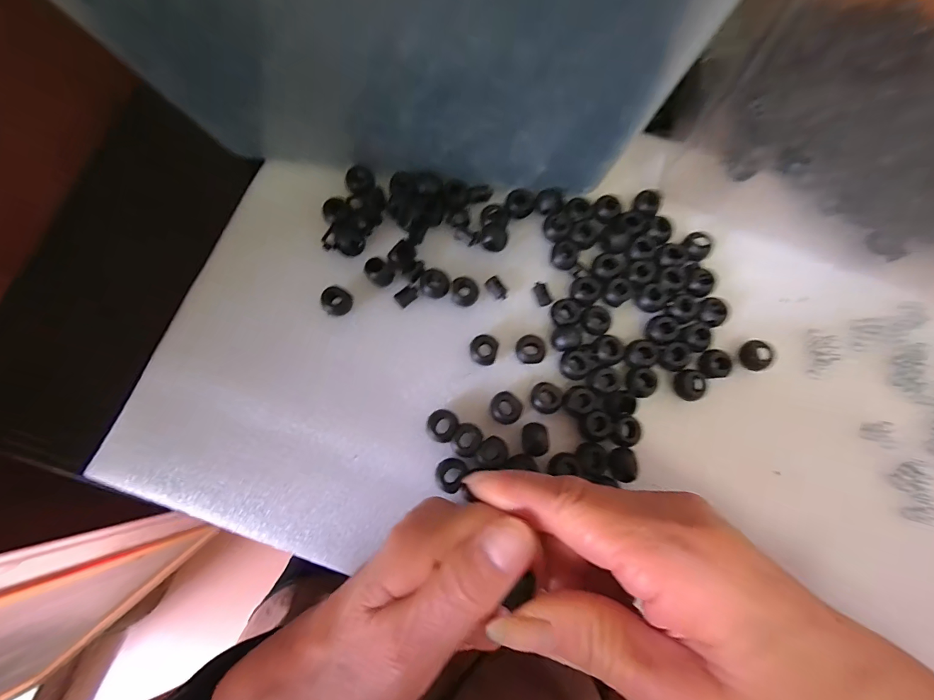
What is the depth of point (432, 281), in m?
0.253
